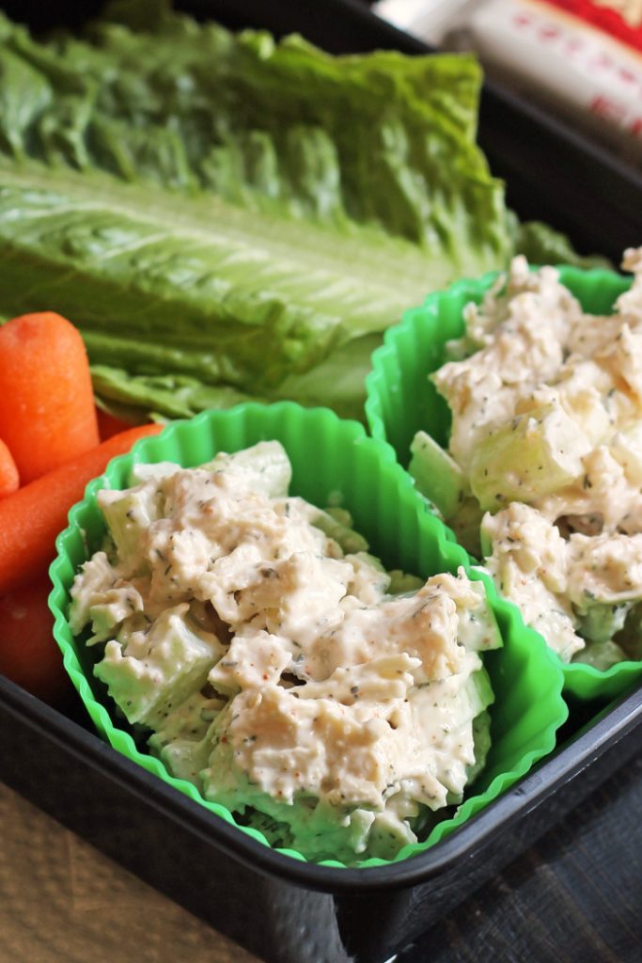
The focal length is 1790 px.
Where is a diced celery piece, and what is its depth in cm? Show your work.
Pixel: (160, 669)
Edges: (116, 701), (209, 633)
Span in the image = sqrt((209 - 116)^2 + (701 - 633)^2) = 115 px
Physical span ≈ 1.4 cm
Depth = focal length * physical span / span in the image = 1790 * 1.4 / 115 = 21.8 cm
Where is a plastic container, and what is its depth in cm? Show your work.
Pixel: (389, 537)
Edges: (112, 465), (566, 711)
Span in the image = sqrt((566 - 112)^2 + (711 - 465)^2) = 516 px
Physical span ≈ 7.0 cm
Depth = focal length * physical span / span in the image = 1790 * 7.0 / 516 = 24.3 cm
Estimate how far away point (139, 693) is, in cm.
21.6
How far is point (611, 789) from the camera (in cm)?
25.1
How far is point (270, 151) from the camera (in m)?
0.306
